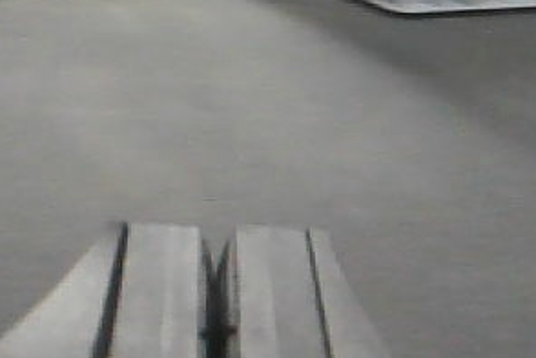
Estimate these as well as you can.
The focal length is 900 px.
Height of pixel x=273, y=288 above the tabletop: 0.160 m
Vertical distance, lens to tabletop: 0.211 m
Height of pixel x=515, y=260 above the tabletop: 0.000 m
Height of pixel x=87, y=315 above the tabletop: 0.158 m
